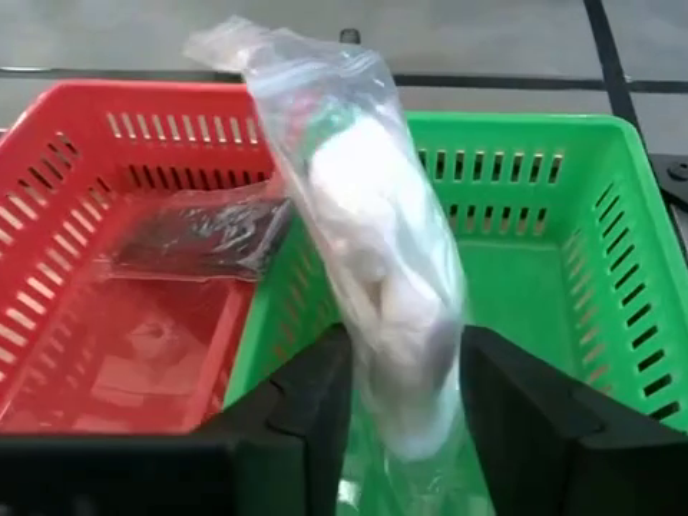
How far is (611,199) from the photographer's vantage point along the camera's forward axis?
0.152 metres

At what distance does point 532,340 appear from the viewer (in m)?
0.166

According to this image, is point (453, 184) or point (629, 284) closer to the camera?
point (629, 284)

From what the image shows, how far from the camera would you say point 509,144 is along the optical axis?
0.544 ft

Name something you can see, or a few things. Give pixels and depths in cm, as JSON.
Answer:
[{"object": "dark wrapped tube", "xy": [195, 228], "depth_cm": 14.9}, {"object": "green basket", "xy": [576, 245], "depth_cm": 17.4}, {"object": "red basket", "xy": [32, 273], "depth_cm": 18.5}]

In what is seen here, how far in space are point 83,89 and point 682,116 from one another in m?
1.813

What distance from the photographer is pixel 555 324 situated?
16.8 cm

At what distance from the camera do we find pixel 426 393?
4.14 inches

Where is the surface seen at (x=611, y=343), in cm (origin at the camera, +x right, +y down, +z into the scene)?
(8.3, 2.6, 14.1)

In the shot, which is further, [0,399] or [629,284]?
[0,399]

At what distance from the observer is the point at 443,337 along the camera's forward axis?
0.101m

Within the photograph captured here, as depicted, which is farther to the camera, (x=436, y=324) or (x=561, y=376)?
(x=436, y=324)

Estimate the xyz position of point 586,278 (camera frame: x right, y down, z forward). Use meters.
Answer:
(0.086, 0.007, 0.161)

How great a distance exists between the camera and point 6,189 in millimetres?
175

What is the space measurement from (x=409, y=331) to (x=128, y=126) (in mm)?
168

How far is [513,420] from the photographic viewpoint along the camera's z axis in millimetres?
74

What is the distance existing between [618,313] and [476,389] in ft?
0.254

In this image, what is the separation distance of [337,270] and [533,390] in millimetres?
46
